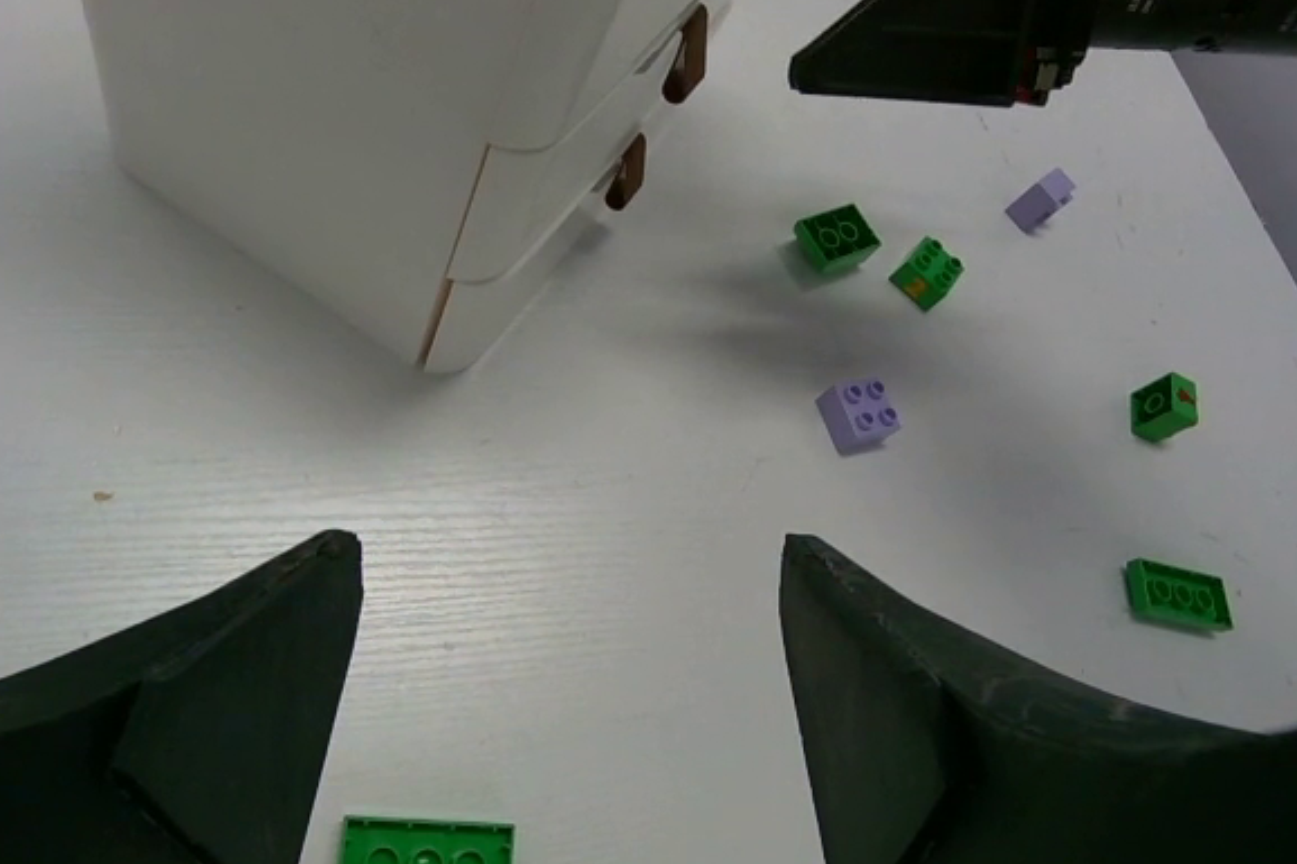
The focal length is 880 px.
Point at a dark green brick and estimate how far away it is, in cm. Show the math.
Location: (1161, 409)
Edges: (1152, 384), (1175, 433)
Span in the image = √((1175 - 1152)² + (433 - 384)²) = 54 px
True span ≈ 3.6 cm
Distance from the camera = focal length · true span / span in the image = 880 · 3.6 / 54 = 58.7 cm
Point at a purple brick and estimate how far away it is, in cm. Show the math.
Location: (856, 409)
Edges: (845, 381), (871, 443)
Span in the image = √((871 - 845)² + (443 - 381)²) = 67 px
True span ≈ 3.5 cm
Distance from the camera = focal length · true span / span in the image = 880 · 3.5 / 67 = 46.0 cm
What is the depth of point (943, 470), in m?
0.50
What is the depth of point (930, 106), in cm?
63.2
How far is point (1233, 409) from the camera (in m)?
0.61
